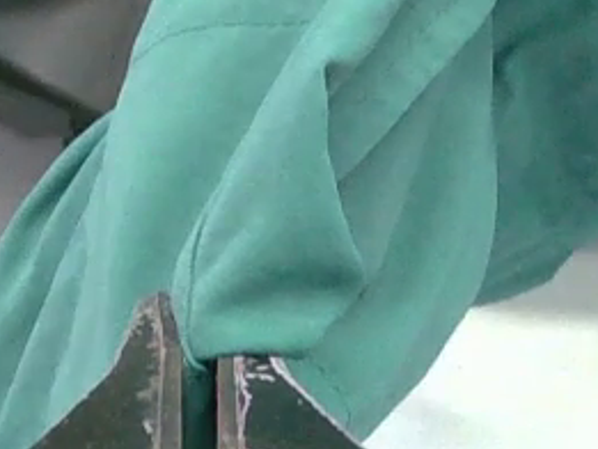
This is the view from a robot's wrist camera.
Is the spot at [122, 406] nearer than 20 centimetres to the camera or not? Answer yes or no. Yes.
Out of the spot at [140, 321] and the spot at [386, 436], which one is the farther away? spot at [386, 436]
Say the depth of the spot at [310, 108]. (in centimeters) Number only. 14
Quick check: how far is the spot at [386, 436] from the spot at [289, 262] in centimeters? Number only. 43
How far is the spot at [551, 28] from where the picture was taken in centimeters? Number only. 23
Is the spot at [326, 138] more than 22 centimetres from where the picture was taken? Answer yes or no. No.
